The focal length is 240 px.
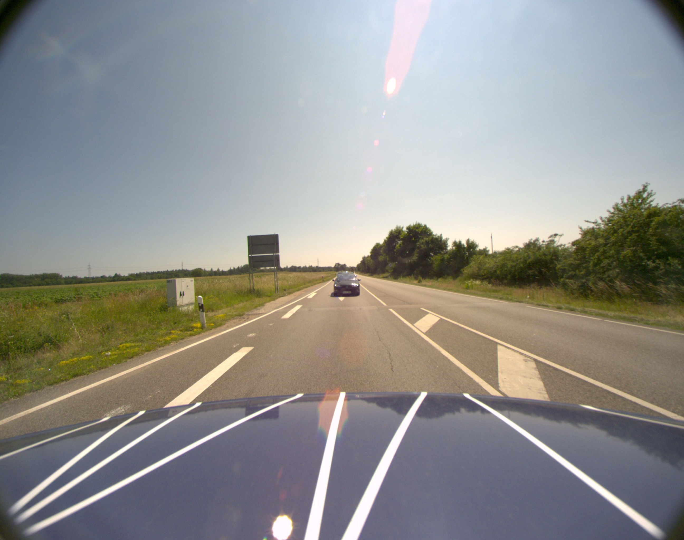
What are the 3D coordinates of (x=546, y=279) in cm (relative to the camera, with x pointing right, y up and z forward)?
(1303, -44, 1543)

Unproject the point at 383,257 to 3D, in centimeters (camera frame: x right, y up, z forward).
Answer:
(1076, 399, 6450)

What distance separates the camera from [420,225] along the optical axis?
45.6 meters

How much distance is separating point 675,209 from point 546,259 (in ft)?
18.9

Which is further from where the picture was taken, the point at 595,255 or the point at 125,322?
the point at 595,255

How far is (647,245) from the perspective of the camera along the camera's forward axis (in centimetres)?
1038

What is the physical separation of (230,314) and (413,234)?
129 feet

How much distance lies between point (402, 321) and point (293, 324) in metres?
3.53

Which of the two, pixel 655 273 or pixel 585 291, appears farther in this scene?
pixel 585 291

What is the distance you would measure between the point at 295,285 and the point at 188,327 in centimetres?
1942

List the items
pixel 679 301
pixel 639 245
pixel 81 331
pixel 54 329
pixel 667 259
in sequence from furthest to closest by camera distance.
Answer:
1. pixel 639 245
2. pixel 667 259
3. pixel 679 301
4. pixel 81 331
5. pixel 54 329

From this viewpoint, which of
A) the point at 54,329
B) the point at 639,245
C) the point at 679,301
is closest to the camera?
the point at 54,329

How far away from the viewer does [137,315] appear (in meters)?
8.96

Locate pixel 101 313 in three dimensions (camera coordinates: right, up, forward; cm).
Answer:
(-950, -160, 944)

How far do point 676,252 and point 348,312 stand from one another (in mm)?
13419

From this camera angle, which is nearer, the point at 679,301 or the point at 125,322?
the point at 125,322

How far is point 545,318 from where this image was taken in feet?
25.2

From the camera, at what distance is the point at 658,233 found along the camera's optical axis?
10.2m

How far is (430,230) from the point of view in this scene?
43482 millimetres

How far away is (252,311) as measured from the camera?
34.4 ft

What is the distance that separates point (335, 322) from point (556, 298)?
35.1 ft

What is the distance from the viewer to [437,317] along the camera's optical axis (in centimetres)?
826

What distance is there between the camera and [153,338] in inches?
264
